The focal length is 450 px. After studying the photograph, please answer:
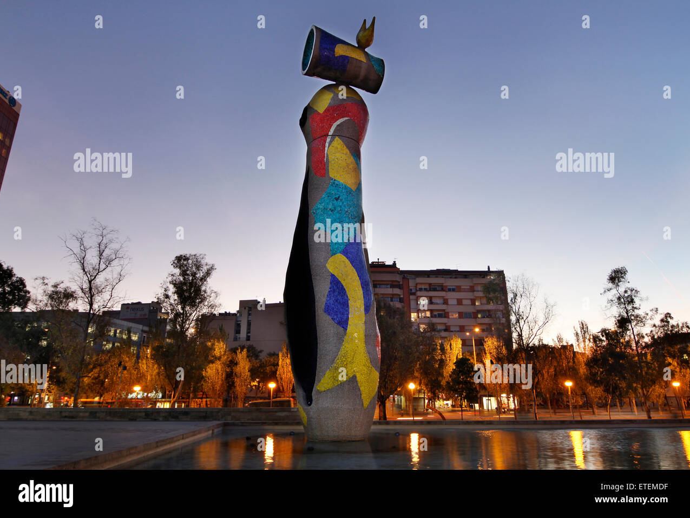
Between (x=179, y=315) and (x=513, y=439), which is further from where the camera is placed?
(x=179, y=315)

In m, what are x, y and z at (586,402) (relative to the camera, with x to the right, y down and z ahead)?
(30.04, 17.77, 56.60)

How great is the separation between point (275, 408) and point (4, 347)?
1458 inches

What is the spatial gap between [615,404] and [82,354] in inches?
2713

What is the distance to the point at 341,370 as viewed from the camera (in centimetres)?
1298

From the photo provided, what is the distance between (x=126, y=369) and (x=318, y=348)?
34623 millimetres

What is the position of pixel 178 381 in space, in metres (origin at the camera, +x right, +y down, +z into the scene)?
(-13.08, 9.62, 35.63)

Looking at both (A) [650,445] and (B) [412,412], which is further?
(B) [412,412]

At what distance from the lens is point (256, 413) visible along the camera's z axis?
2342 cm

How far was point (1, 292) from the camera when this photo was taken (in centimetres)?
5146

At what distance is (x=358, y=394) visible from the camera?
13.1m

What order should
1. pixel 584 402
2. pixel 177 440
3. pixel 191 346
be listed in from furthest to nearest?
pixel 584 402 > pixel 191 346 > pixel 177 440

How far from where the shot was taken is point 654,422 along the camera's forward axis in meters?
25.7

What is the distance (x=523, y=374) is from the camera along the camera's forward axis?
120 feet

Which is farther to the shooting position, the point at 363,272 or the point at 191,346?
the point at 191,346

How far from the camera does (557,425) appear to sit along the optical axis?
24611mm

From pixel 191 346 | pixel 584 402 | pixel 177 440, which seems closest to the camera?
pixel 177 440

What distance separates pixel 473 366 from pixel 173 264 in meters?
27.3

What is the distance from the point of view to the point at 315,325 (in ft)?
44.4

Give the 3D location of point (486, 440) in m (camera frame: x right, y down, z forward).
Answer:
(4.41, 5.67, 14.21)

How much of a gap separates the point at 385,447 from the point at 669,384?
141ft

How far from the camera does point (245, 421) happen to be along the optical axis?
2265cm

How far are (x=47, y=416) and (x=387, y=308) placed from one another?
27.8 m
